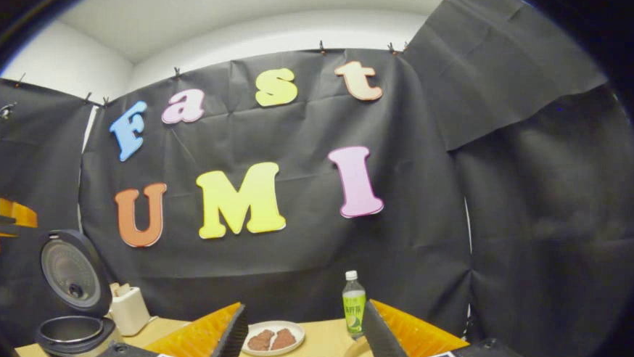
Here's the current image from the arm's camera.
Prompt: What depth would a depth sensor at the camera report for pixel (184, 218)?
Response: The distance between the lens and pixel (184, 218) is 826 mm.

Prompt: need distance pixel (307, 202) to pixel (241, 265)
Response: Measured in 3D, the distance from pixel (307, 202) to pixel (241, 265) is 366 mm.

Prompt: what depth is pixel (307, 202) at
Response: Along the camera's viewing axis, pixel (307, 202) is 851 mm out.

Prompt: What's the camera depth reading for pixel (158, 69)?
Response: Pixel (158, 69) is at a depth of 1240 mm.

Prompt: What is the distance between the camera and pixel (435, 106)?
Response: Relative to the camera, pixel (435, 106) sits at a depth of 936 mm.

Prompt: What distance separates pixel (317, 353) from the camera?
Response: The distance from the camera to pixel (317, 353) is 414 mm.

Prompt: Need depth of pixel (451, 241) from the camera.
Response: From where the picture was taken, pixel (451, 241) is about 788 mm away.

Prompt: What distance is pixel (241, 265) from the camera at?
Response: The camera sees pixel (241, 265) at a depth of 770 mm.

